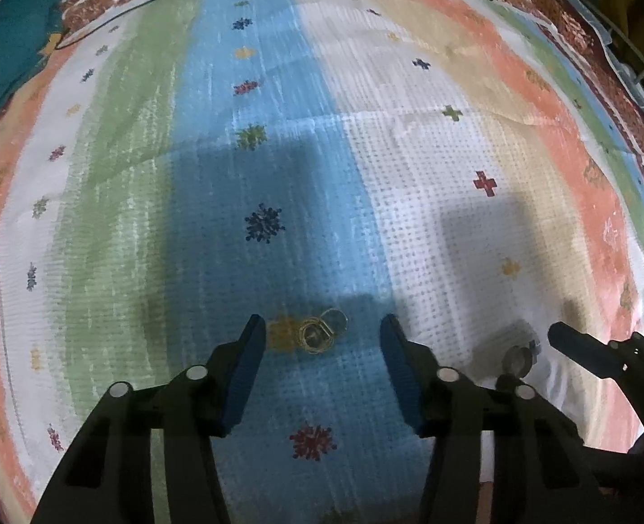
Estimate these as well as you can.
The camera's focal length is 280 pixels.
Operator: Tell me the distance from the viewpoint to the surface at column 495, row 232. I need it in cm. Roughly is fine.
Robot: Roughly 15 cm from the viewpoint.
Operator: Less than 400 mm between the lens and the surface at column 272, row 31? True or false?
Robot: True
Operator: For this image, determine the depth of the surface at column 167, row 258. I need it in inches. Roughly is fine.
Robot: I'd estimate 5 in.
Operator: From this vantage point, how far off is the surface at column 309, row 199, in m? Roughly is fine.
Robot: Maybe 0.15 m.
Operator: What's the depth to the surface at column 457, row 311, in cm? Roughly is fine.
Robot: The depth is 14 cm.
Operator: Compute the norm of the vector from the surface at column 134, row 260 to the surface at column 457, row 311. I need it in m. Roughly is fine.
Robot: approx 0.18 m
